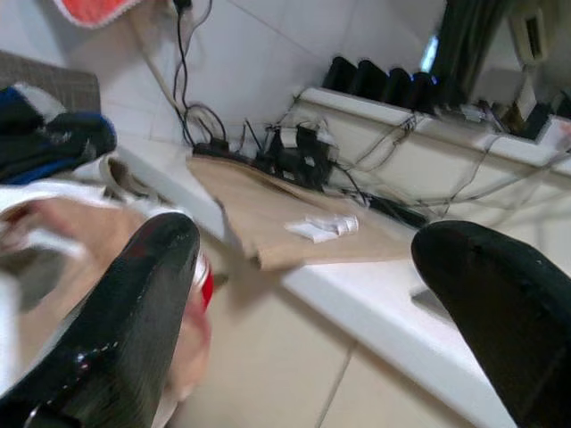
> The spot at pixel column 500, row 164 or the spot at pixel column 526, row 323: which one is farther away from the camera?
the spot at pixel column 500, row 164
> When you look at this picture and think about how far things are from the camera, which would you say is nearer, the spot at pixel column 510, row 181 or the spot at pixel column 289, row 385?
the spot at pixel column 289, row 385
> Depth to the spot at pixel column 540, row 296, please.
63 millimeters
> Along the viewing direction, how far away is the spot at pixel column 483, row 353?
81 millimeters
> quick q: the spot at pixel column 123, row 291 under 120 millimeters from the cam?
yes
